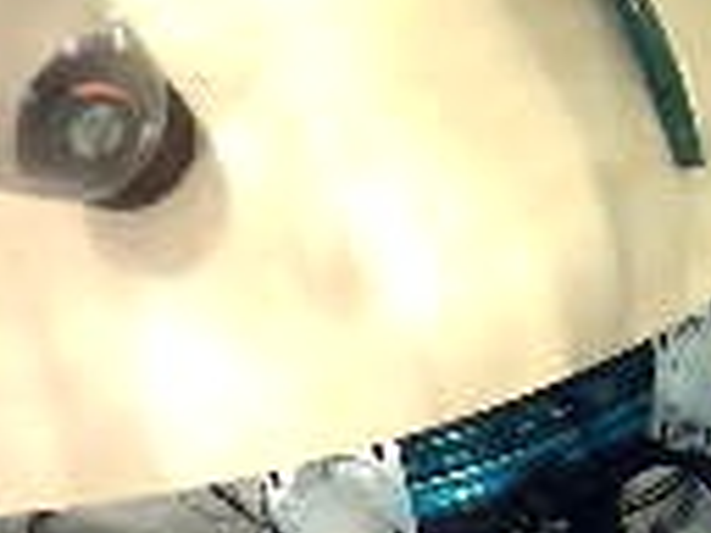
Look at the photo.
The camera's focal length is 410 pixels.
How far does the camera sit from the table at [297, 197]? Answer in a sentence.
The camera is separated from the table at [297, 197] by 0.329 m.
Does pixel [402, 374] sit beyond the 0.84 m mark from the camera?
No.
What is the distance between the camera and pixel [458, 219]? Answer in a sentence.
As far as I can tell, pixel [458, 219] is 0.353 m from the camera.
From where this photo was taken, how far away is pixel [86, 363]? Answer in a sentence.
In this image, the depth of pixel [86, 363] is roughly 0.301 m.
